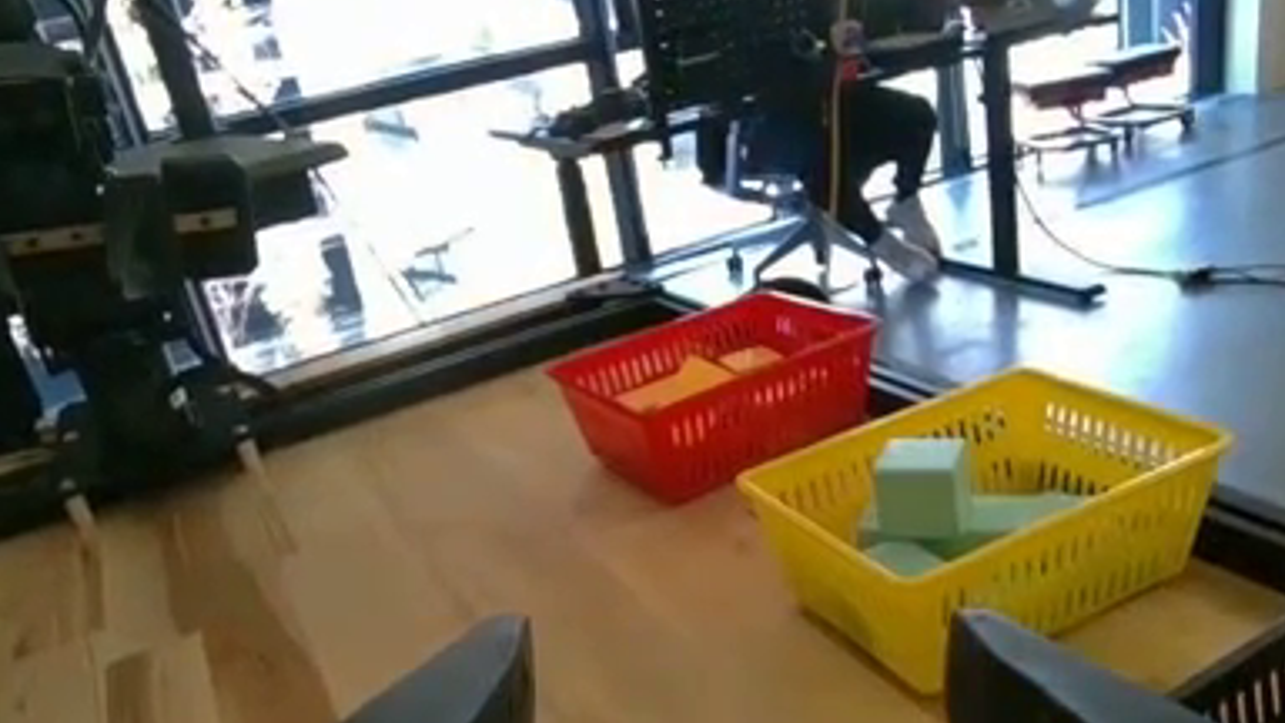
Should the yellow bin at pixel (1065,436) be moved right or left so that it lands in the horizontal middle of the photo?
=> Left
For grasp planning: is the width of the yellow bin at pixel (1065,436) more than 100 mm? Reply YES or NO.
=> YES
